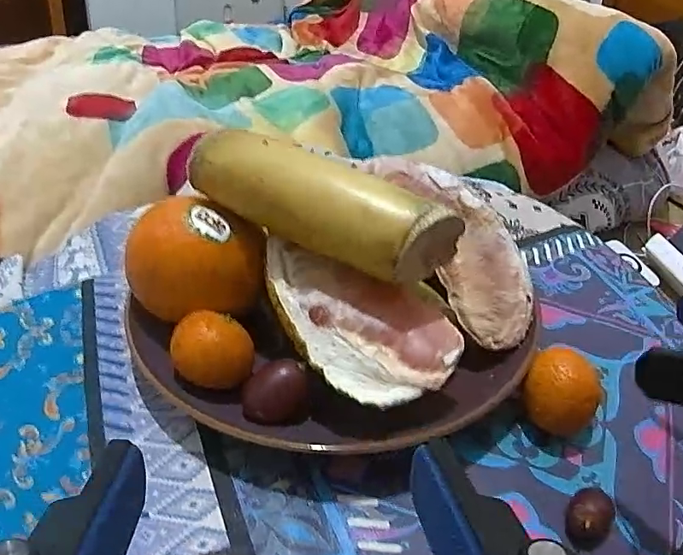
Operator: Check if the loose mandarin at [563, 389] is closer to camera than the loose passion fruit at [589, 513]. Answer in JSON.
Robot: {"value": false}
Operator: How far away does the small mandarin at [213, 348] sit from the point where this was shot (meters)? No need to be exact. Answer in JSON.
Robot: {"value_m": 0.19}
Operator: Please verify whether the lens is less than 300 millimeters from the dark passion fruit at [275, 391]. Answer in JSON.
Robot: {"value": true}
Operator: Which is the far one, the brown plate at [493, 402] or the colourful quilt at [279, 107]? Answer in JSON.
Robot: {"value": "colourful quilt"}
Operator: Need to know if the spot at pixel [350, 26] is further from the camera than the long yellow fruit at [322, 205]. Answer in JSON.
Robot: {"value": true}
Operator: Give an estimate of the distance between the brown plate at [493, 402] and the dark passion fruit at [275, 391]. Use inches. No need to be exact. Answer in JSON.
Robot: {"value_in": 3}
